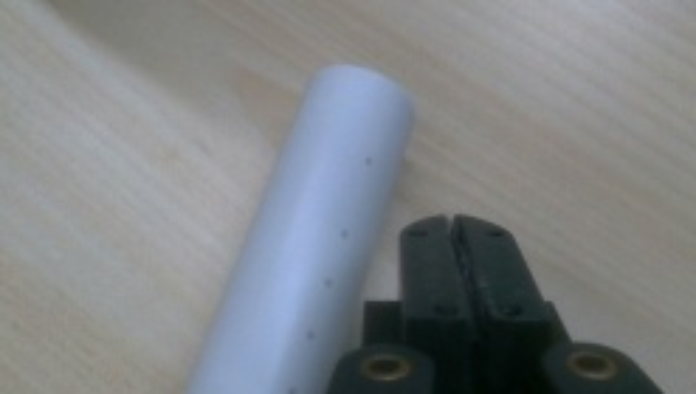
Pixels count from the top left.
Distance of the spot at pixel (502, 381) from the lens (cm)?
7.3 cm
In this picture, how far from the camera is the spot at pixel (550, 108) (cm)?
16.2 cm
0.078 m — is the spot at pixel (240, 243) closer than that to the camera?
No
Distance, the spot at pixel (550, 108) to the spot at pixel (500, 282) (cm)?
9.5 cm
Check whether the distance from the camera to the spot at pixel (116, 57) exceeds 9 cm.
Yes
